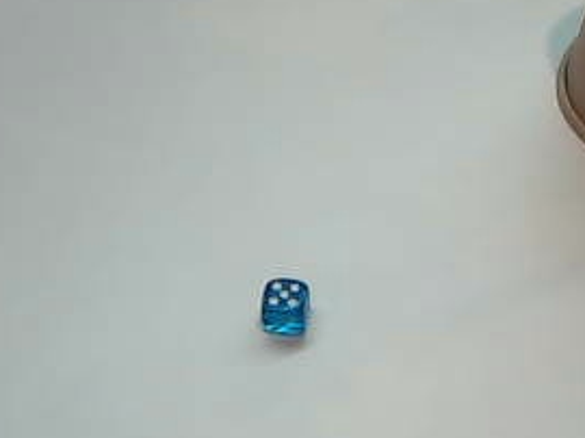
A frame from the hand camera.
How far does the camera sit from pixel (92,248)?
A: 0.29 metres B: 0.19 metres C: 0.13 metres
A

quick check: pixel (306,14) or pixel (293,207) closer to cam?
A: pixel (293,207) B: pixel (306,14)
A

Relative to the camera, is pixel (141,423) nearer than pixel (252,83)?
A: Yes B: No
A

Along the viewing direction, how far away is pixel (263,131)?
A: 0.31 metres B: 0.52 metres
A

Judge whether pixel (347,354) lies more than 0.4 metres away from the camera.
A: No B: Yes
A

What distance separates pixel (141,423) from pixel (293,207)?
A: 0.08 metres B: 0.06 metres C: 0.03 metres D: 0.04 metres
A

